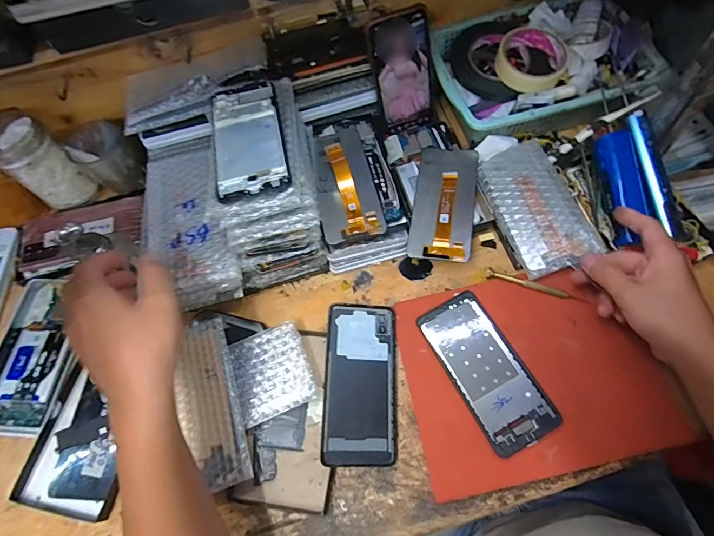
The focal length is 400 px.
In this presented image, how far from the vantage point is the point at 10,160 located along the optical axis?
18.89 inches

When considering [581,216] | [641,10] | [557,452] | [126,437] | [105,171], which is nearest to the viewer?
[126,437]

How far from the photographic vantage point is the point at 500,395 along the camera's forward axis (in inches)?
15.66

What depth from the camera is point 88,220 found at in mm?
534

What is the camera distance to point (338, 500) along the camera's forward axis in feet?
1.270

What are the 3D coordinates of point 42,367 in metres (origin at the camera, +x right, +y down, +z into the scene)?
(-0.355, 0.112, 0.465)

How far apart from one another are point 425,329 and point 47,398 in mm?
423

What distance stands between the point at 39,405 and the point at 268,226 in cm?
32.4

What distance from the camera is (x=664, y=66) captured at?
1.534ft

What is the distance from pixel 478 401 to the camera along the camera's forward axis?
397 millimetres

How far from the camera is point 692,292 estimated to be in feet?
1.074

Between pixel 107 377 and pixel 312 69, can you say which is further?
pixel 312 69

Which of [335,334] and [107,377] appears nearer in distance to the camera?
[107,377]

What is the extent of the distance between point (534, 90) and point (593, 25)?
14.1 centimetres

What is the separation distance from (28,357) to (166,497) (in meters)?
0.302

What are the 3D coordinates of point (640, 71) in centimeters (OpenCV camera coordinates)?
(36.8, -25.5, 49.3)

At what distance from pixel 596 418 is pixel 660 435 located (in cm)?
5.8

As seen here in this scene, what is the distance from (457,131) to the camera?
54.3 centimetres

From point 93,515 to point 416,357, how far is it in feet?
1.154

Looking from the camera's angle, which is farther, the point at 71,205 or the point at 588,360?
the point at 71,205

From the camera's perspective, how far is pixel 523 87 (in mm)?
486

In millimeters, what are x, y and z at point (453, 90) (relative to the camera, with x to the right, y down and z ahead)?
(125, -228, 499)

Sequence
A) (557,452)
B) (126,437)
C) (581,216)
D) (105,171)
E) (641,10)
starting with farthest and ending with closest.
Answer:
(641,10), (105,171), (581,216), (557,452), (126,437)
